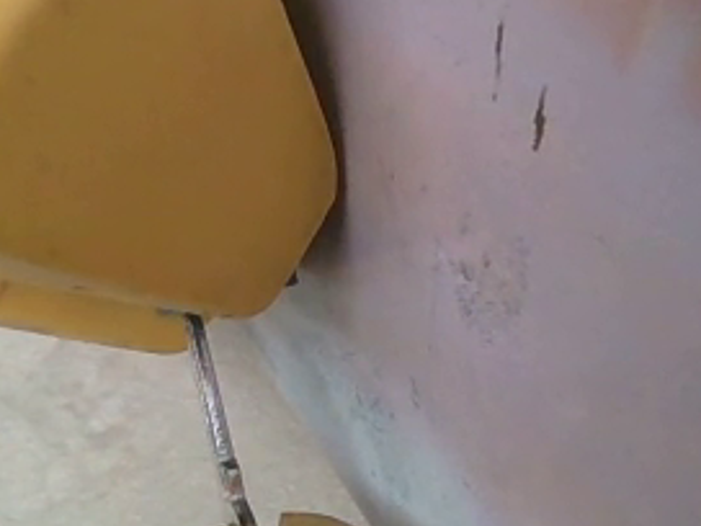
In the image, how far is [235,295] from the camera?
86 mm

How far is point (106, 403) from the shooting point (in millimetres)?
207

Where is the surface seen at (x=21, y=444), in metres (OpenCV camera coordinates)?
(-0.067, 0.037, 0.204)

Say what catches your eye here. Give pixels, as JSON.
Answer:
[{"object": "key", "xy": [222, 462]}]

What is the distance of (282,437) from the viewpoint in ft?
0.645

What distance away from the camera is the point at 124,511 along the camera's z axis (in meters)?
0.193

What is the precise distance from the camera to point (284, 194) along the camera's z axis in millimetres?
87

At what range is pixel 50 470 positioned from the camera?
20.0 cm

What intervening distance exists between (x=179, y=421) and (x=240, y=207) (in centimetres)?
12.7

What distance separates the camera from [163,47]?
7.1cm

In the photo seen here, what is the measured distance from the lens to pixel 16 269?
6.9 centimetres

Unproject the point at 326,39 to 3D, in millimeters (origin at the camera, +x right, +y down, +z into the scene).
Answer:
(-2, -19, 87)

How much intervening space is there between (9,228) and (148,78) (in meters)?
0.015
